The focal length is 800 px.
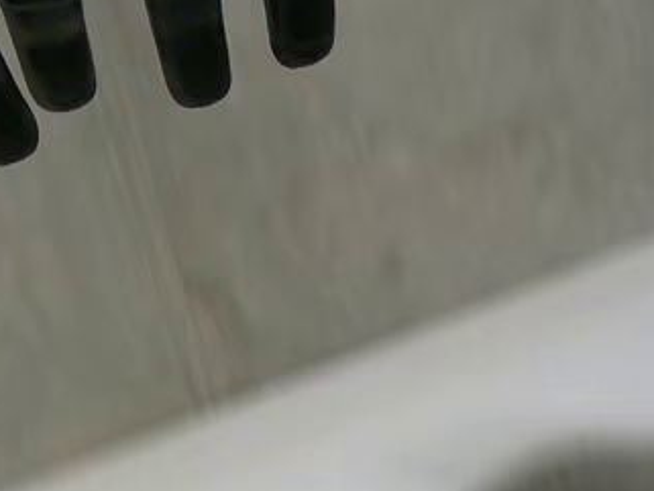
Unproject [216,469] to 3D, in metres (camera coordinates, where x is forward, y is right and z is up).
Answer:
(0.553, -0.078, -0.159)

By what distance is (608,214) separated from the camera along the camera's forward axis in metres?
0.900

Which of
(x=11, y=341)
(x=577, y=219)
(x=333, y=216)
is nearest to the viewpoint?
(x=11, y=341)

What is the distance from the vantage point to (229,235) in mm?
699

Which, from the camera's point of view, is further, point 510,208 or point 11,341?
point 510,208

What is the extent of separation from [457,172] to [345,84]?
146 mm

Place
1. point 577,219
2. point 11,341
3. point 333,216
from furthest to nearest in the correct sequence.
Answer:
point 577,219
point 333,216
point 11,341

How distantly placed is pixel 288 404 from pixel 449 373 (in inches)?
5.35

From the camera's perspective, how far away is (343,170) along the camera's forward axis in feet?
2.460

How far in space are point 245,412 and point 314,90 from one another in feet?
0.961

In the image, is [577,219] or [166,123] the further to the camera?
[577,219]

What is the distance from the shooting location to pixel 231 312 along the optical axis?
2.293ft

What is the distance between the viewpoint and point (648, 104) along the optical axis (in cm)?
92.8

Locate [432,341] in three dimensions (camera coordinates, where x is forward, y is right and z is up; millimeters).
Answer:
(741, 98, -90)

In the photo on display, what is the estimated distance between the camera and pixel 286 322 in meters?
0.722

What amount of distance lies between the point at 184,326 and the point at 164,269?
5.2 centimetres

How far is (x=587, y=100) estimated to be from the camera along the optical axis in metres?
0.886

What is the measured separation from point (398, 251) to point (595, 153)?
0.897 feet

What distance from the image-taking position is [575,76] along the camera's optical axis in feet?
2.880

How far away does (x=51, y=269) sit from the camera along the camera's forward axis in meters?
0.631

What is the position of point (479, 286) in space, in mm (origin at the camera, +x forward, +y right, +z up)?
(820, 155, -43)

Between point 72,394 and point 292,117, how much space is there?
30.5 cm

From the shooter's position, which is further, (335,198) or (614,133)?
(614,133)
